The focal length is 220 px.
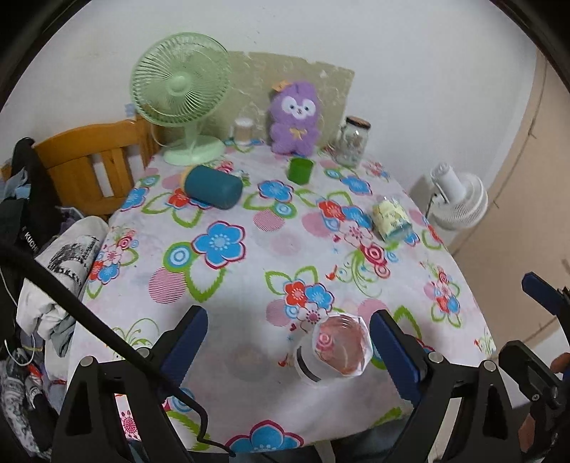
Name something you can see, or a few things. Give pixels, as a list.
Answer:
- clear cup [333,347]

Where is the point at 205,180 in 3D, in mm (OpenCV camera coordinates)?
(-145, -122, 358)

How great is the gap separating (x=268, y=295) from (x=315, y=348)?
0.125m

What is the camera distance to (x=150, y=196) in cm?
38.0

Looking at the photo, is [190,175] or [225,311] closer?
[225,311]

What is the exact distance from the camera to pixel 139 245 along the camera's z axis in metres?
0.298

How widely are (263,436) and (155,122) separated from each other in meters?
0.570

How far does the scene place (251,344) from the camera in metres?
0.237

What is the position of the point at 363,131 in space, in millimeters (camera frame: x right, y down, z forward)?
(208, -320, 512)

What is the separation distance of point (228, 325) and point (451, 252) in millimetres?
1519

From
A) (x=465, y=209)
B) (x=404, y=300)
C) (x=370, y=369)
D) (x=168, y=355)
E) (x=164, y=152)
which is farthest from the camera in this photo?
(x=465, y=209)

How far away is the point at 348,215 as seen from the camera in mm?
428

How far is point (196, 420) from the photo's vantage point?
16.3 centimetres

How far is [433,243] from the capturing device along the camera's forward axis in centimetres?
42.4

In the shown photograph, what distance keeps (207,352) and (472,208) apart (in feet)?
3.026

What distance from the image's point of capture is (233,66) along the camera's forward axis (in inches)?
17.20

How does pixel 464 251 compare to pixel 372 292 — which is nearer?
pixel 372 292

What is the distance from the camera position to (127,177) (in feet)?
1.891
